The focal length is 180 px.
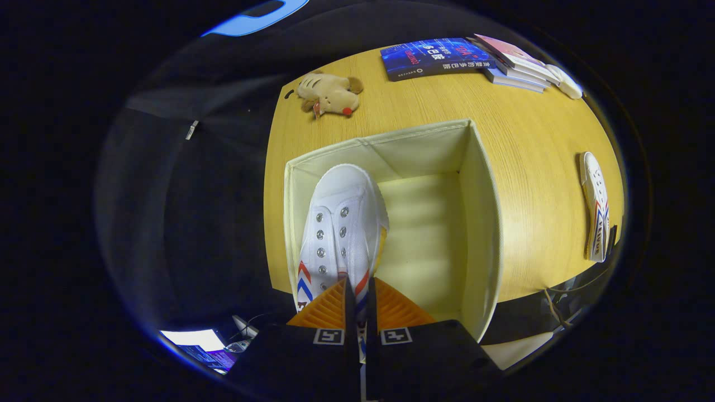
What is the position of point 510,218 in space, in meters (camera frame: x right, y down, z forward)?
(0.241, 0.020, 0.227)

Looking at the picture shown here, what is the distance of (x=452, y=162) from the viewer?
0.22 metres

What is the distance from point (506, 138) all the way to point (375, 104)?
283mm

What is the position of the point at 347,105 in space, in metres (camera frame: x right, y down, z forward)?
(-0.032, -0.251, 0.335)

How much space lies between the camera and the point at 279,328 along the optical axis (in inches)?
2.44

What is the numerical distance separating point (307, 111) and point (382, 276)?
42.0 centimetres

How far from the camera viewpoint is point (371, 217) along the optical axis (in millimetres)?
140

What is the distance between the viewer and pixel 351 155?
18.3 cm

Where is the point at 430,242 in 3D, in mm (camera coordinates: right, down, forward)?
(109, 63, 275)

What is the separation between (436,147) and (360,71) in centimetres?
42.3

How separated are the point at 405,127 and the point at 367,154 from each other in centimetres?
18.8

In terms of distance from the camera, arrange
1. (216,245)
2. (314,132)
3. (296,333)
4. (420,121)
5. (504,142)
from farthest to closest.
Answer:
(216,245) → (314,132) → (420,121) → (504,142) → (296,333)

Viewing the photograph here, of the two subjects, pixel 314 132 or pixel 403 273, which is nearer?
pixel 403 273

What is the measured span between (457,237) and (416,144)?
0.18 metres

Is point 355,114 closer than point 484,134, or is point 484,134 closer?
point 484,134

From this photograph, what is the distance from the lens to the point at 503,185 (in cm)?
23.5

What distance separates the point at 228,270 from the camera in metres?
0.59

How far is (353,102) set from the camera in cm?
33.6

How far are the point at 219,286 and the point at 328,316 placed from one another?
2.655ft

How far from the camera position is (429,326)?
0.209 feet

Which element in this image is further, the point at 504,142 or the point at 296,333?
the point at 504,142

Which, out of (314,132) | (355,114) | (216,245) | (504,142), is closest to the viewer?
(504,142)

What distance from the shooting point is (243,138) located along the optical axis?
2.394ft
